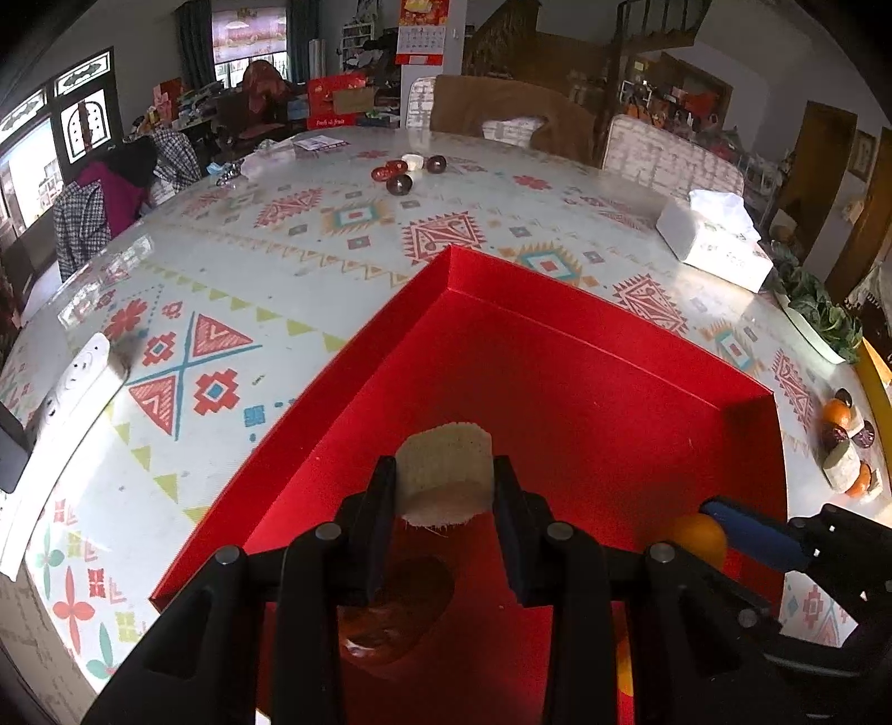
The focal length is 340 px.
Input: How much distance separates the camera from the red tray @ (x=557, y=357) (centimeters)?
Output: Approx. 19 centimeters.
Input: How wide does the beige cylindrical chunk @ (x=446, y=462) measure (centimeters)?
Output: Approx. 3 centimeters.
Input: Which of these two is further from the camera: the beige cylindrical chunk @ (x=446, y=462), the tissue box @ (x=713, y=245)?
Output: The tissue box.
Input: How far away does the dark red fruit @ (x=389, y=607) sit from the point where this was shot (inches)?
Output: Approx. 3 inches.
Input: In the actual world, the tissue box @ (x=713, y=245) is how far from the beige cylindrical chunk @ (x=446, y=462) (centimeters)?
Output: Approx. 37 centimeters.
